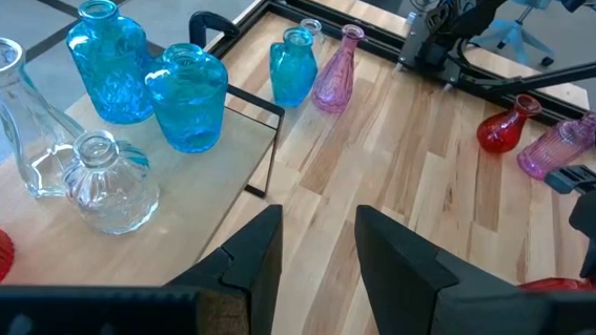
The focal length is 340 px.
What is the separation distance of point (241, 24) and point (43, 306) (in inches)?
28.29

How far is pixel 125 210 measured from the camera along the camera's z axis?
10.20 inches

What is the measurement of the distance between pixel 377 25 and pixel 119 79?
2.083ft

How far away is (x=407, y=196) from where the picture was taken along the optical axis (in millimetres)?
529

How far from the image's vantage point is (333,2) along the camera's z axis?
79.6 centimetres

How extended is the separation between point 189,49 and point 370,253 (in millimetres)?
244

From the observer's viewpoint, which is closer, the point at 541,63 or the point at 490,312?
the point at 490,312

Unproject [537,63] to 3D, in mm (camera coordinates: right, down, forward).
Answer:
(1700, -739, 2404)

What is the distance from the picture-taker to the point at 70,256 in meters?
0.261

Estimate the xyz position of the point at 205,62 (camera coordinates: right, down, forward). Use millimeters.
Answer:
(-77, -88, 282)

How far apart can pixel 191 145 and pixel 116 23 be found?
0.120 m

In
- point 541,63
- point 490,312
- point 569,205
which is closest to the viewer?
point 490,312

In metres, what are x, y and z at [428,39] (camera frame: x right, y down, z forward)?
(0.260, -0.256, 0.676)

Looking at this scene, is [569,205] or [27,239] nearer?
[27,239]

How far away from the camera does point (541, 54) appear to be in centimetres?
246.2

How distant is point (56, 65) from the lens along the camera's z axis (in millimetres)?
1652

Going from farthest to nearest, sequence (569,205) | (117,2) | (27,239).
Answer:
(117,2) → (569,205) → (27,239)

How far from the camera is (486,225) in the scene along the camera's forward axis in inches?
20.66

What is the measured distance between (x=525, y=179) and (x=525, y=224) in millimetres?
95

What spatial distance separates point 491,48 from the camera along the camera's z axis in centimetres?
239.4

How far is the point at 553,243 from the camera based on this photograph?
1.730ft

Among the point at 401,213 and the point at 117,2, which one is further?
the point at 117,2

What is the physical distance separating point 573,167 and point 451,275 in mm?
437
